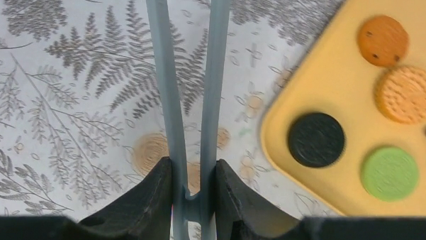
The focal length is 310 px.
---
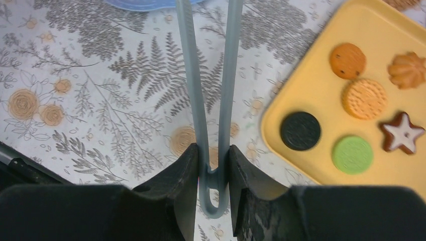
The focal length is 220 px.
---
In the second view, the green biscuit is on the right.
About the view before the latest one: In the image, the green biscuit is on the right.
